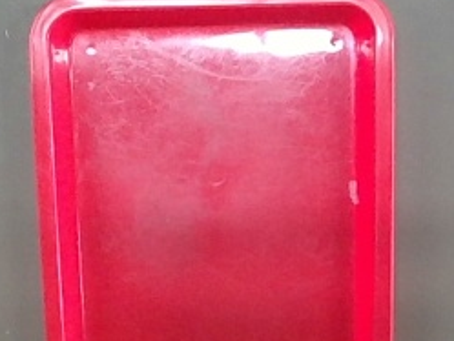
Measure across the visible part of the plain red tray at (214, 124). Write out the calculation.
Actual size ≈ 26.5 cm
Opposite edges: (41, 210), (393, 205)
Size in pixels = √((393 - 41)² + (210 - 205)²) = 352 px
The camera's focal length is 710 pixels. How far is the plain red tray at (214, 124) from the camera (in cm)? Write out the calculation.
Depth = focal length · actual size / size in pixels = 710 · 26.5 / 352 = 53.5 cm
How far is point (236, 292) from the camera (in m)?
0.566
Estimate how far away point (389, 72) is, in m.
0.518
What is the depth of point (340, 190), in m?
0.554
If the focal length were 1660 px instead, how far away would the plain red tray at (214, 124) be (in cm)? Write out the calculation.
Depth = focal length · actual size / size in pixels = 1660 · 26.5 / 352 = 125.0 cm
